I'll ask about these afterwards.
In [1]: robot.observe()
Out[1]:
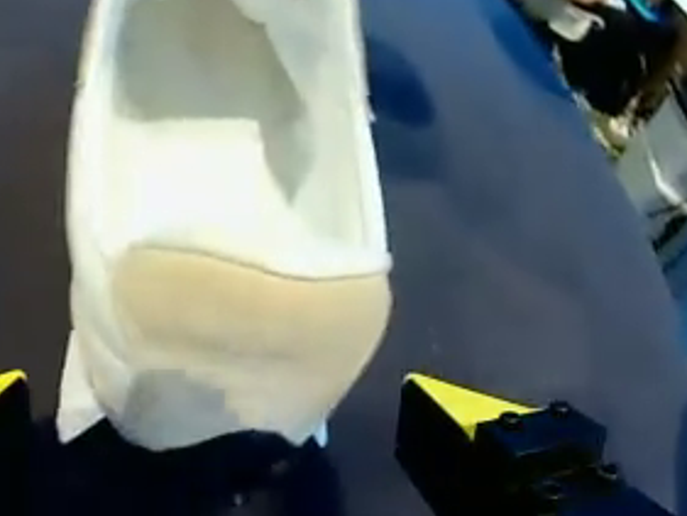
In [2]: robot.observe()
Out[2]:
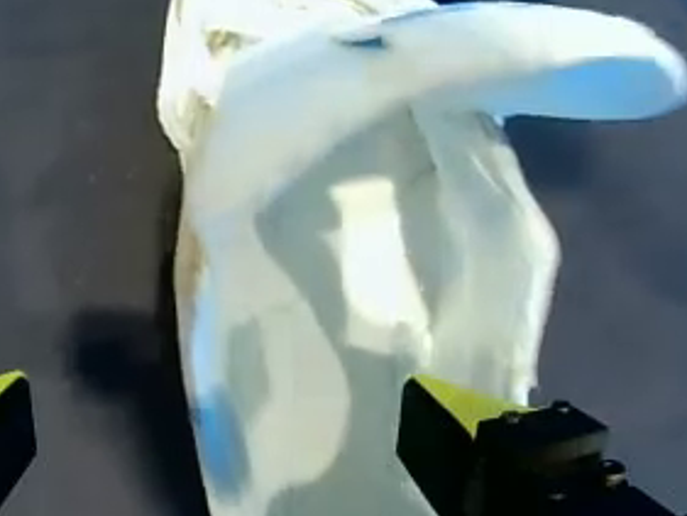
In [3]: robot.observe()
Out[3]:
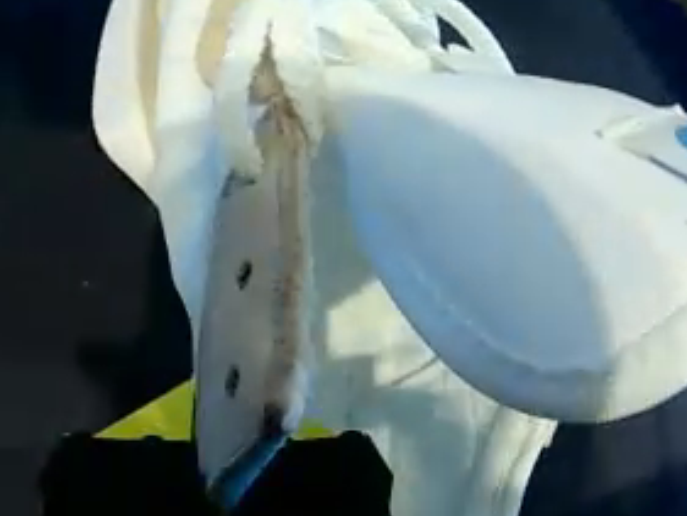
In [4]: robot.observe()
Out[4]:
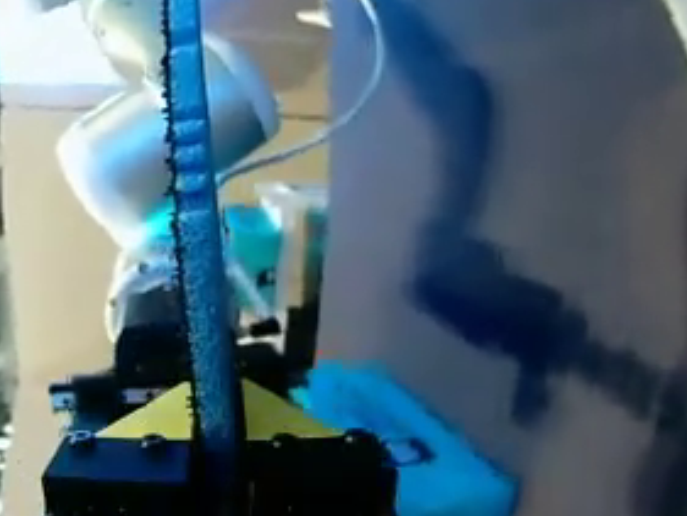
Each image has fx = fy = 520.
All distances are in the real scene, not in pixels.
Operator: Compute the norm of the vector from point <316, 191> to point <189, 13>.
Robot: 176.1 centimetres
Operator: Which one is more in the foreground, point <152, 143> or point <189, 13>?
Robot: point <189, 13>
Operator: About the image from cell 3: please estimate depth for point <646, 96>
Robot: 29.3 centimetres
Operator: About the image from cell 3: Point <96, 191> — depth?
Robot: 23.7 centimetres
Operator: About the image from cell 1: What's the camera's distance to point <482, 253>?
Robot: 27.7 centimetres
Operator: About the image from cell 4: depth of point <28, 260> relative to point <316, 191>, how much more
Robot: 27.8 centimetres
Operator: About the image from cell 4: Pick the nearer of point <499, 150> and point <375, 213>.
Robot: point <499, 150>
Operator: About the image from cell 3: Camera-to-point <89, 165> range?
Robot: 23.7 centimetres
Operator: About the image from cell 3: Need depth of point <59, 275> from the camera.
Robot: 23.1 centimetres
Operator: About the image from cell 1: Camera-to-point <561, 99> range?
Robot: 42.1 centimetres
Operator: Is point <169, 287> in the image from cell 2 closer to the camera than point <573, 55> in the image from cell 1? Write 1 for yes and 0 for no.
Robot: 1
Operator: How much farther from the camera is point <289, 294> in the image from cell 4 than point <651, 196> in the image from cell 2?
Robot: 159.5 centimetres
